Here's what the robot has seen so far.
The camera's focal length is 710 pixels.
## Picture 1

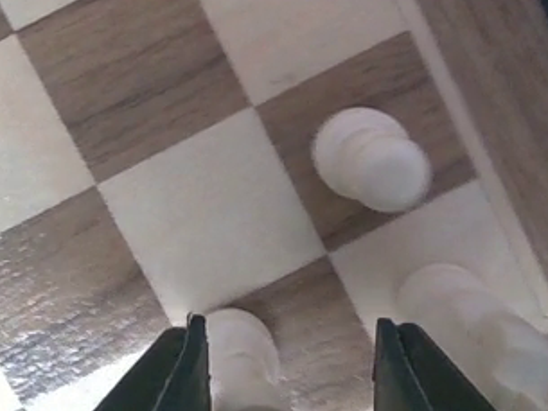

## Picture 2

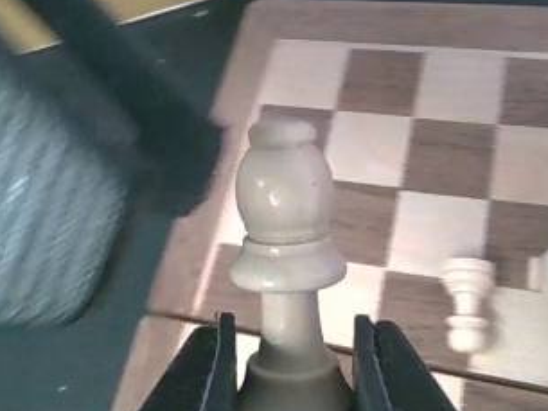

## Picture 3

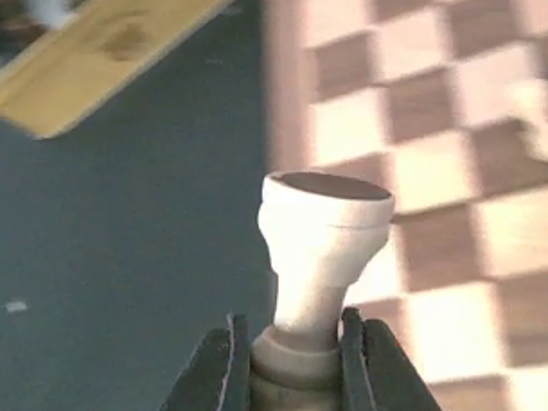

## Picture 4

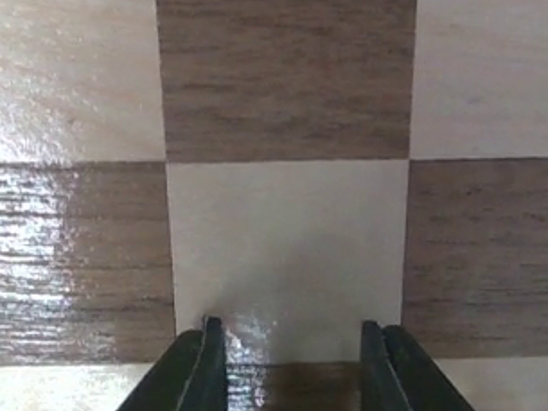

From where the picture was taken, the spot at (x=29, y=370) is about 10 centimeters away.
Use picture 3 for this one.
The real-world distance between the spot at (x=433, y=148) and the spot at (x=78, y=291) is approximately 20 centimeters.
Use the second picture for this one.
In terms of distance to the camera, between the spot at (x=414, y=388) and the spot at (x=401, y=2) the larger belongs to the spot at (x=401, y=2).
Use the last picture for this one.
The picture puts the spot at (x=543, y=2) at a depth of 8 centimeters.
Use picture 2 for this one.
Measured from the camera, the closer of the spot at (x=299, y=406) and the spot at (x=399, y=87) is the spot at (x=299, y=406).
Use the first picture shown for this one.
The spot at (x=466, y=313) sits 11 centimeters from the camera.
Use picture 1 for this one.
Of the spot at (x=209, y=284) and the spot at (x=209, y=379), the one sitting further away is the spot at (x=209, y=284).
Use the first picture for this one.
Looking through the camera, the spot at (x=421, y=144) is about 13 centimeters away.
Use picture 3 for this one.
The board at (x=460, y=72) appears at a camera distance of 27 centimeters.
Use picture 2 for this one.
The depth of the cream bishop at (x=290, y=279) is 9 centimeters.
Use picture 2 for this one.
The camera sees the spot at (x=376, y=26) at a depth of 28 centimeters.
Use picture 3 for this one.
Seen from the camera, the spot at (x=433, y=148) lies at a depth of 27 centimeters.
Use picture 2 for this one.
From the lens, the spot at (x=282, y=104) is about 28 centimeters away.
